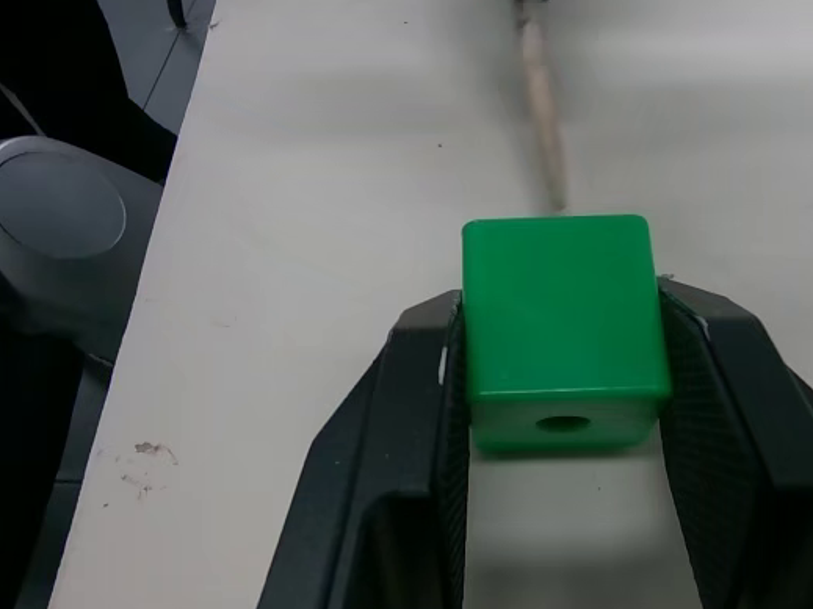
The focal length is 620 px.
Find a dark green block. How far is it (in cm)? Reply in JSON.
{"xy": [561, 324], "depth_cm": 8.4}
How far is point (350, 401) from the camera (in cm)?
6.9
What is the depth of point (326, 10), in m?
0.170
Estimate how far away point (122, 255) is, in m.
0.294
